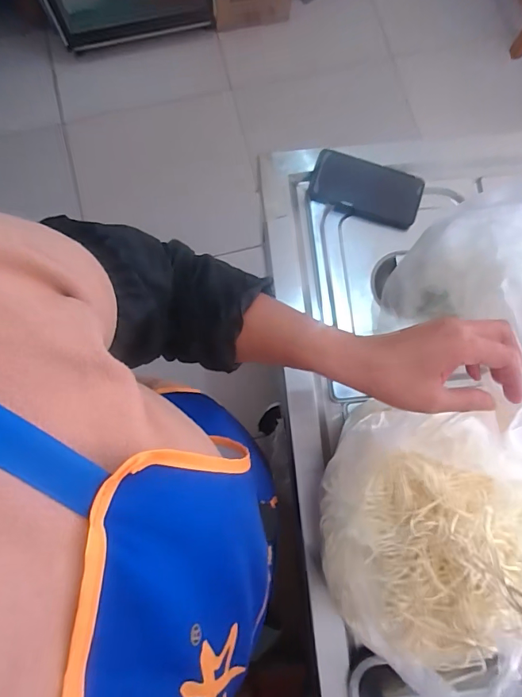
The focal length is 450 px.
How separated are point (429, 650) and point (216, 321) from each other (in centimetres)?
44.8

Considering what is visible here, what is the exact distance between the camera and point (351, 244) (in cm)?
67.9

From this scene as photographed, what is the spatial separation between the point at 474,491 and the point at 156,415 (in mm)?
370

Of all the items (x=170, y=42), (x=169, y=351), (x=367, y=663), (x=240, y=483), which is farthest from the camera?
(x=170, y=42)

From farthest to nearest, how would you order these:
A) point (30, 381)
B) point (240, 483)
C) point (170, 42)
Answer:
point (170, 42)
point (240, 483)
point (30, 381)

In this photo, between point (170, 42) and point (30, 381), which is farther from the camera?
point (170, 42)

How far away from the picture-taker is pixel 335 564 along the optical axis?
1.624ft

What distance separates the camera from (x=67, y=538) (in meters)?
0.19

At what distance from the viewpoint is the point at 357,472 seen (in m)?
0.50

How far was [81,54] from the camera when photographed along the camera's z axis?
155.0cm

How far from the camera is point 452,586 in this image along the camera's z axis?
475mm

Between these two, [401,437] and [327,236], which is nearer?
[401,437]

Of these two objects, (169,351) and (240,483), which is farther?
(169,351)

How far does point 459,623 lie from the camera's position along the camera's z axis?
19.17 inches

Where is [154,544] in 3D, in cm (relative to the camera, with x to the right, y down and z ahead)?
(-5.4, 10.0, 22.6)

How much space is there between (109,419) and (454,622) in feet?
1.56

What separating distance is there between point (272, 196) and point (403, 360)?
0.44 m

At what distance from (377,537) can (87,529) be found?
1.226 ft

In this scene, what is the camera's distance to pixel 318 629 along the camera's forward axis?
27.02 inches

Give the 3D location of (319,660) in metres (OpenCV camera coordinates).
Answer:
(0.087, 0.466, 0.666)

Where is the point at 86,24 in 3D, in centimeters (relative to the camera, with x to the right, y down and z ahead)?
(-60.5, -112.0, 153.9)

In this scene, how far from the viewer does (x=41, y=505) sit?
18.8 cm

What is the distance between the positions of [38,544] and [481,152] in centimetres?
79.2
